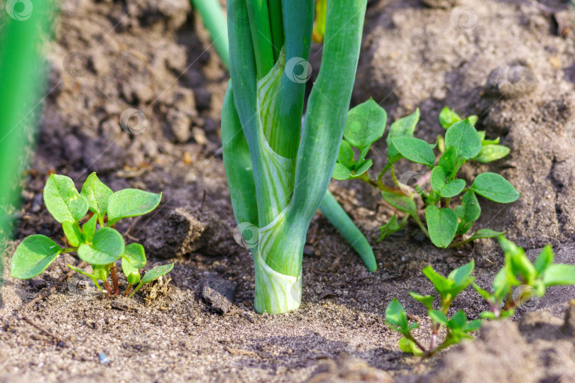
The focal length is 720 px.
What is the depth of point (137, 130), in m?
0.323
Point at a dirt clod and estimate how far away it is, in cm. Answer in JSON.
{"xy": [187, 234], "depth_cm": 24.8}
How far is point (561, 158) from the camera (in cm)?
24.8
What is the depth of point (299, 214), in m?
0.214
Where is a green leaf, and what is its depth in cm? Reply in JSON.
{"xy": [130, 204], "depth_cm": 20.7}
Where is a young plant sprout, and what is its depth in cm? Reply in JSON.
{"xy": [436, 176], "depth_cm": 21.7}
